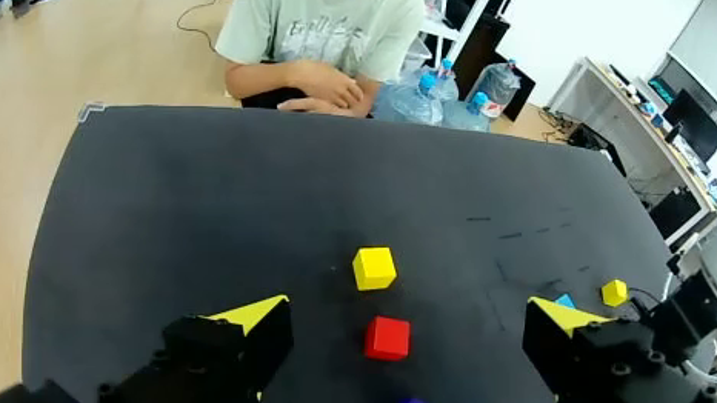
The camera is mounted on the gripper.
I'm curious, is the yellow cube located at <373, 265> wider than 1.7 cm?
Options: No | Yes
Yes
Toward the red cube located at <386, 339>, how far does the yellow cube located at <373, 265> need to go in each camera direction: left/right, up/down, forward/back?
Options: 1.4 cm right; 5.4 cm up; 4.1 cm back | 1.4 cm right; 5.4 cm down; 4.1 cm back
1.4 cm right; 5.4 cm down; 4.1 cm back
